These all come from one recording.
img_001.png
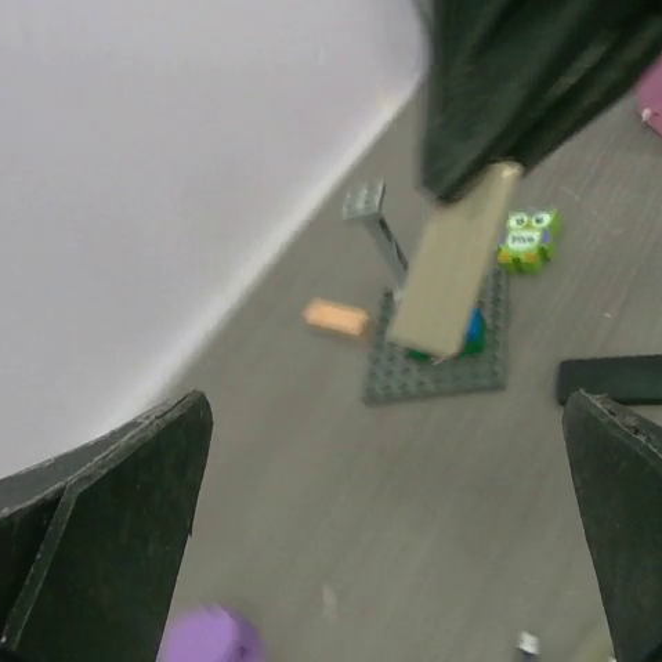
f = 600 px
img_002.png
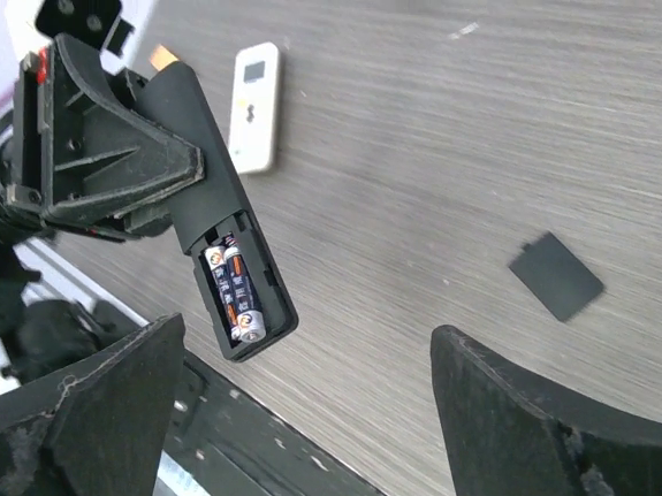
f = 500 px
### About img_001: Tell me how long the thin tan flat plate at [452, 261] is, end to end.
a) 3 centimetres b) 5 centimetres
b

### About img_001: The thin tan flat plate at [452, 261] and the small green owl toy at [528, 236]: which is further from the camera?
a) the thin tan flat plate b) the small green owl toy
b

